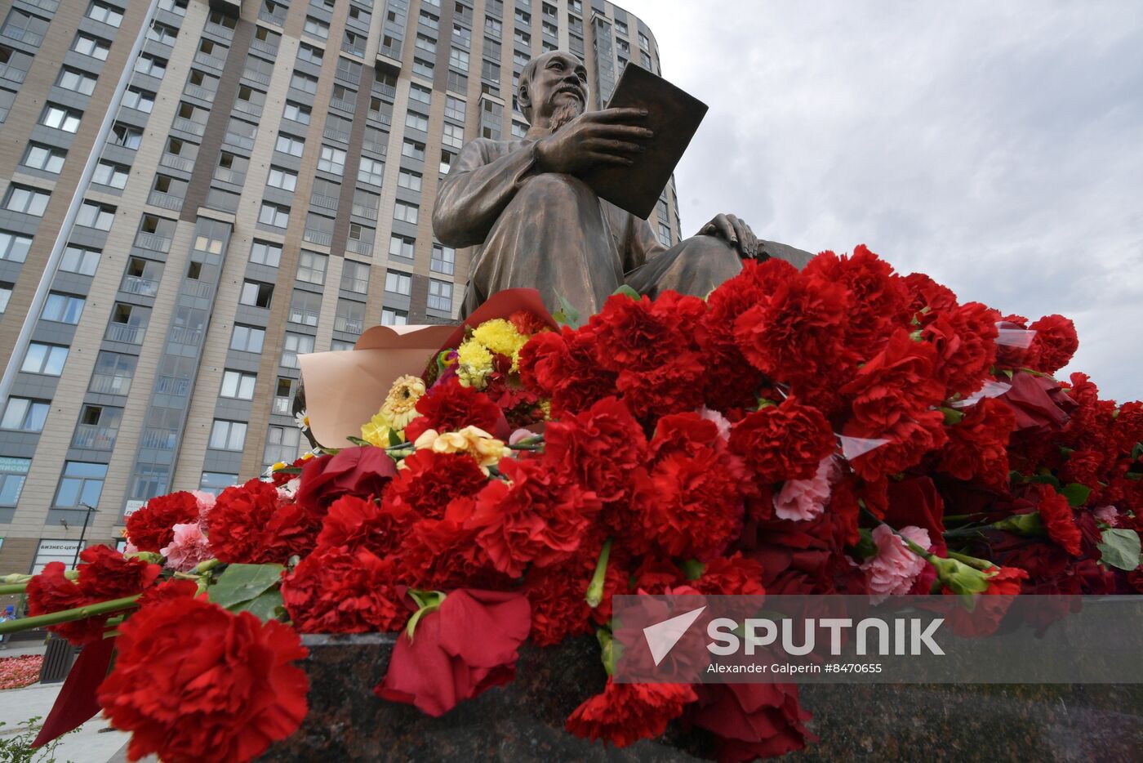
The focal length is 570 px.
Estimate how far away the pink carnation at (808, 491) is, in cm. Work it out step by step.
Edges: (774, 509), (834, 472)
Actual span ≈ 11.3 cm
Apparent span = √((834 − 774)² + (509 − 472)²) = 70 px
Depth = focal length × actual span ÷ apparent span = 570 × 11.3 ÷ 70 = 92.0 cm
